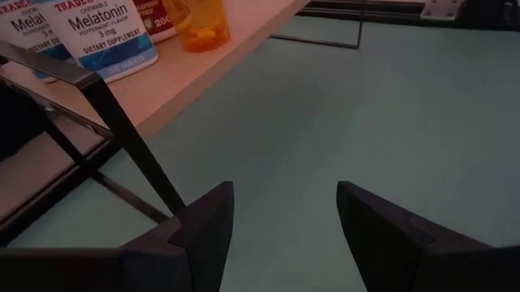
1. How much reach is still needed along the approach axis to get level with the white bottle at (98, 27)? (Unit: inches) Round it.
3 inches
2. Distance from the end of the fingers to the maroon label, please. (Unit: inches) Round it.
7 inches
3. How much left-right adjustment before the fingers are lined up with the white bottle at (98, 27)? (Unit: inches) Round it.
4 inches to the left
